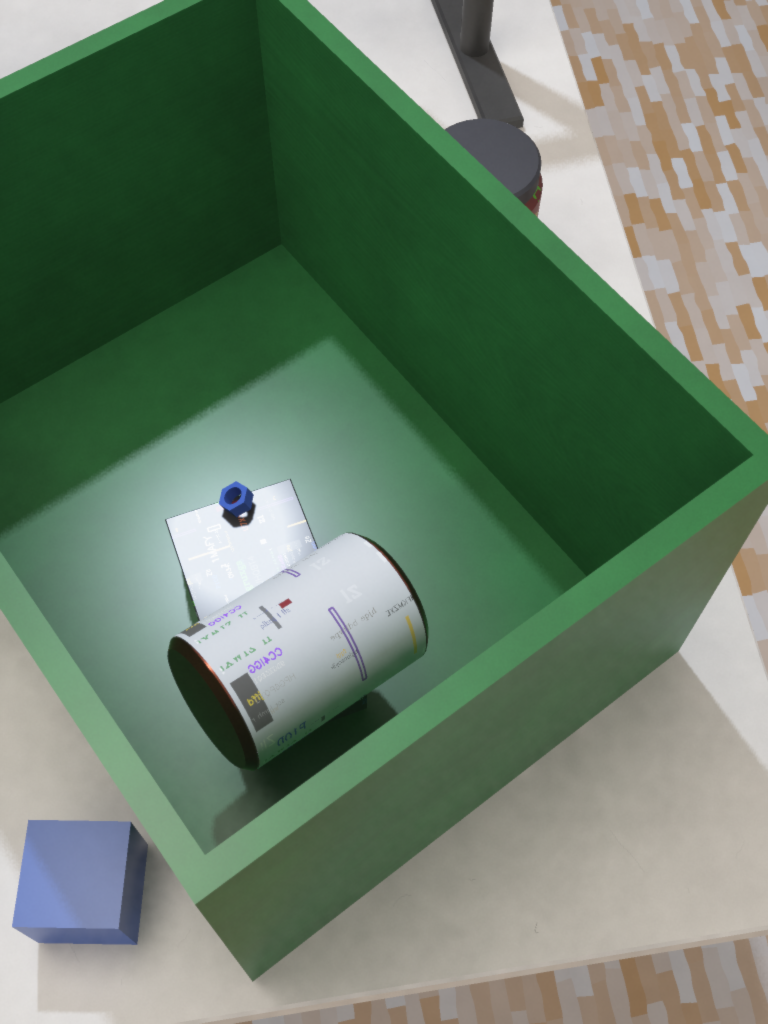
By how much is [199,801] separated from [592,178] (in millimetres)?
521

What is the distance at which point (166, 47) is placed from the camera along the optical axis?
25.35 inches

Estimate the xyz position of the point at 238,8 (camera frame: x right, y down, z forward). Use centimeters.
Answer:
(-8.0, -27.6, 65.6)

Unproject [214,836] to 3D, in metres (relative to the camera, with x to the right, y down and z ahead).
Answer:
(-0.091, 0.175, 0.644)

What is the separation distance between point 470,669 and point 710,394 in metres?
0.167

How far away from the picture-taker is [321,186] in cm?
72.5

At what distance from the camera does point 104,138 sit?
2.177 feet

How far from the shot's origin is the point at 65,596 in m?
0.710

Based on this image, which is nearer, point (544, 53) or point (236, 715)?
point (236, 715)

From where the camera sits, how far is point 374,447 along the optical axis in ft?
2.491

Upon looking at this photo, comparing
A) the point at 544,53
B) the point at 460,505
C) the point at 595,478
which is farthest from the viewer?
the point at 544,53

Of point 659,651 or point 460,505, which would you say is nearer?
point 659,651

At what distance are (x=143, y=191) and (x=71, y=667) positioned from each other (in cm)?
35.8

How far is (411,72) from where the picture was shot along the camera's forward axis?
0.921m

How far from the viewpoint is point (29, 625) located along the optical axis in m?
0.467

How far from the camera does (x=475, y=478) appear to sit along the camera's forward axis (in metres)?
0.749

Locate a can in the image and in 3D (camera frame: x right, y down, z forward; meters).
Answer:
[298,649], at (-0.039, 0.063, 0.549)

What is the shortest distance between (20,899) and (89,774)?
3.65 inches
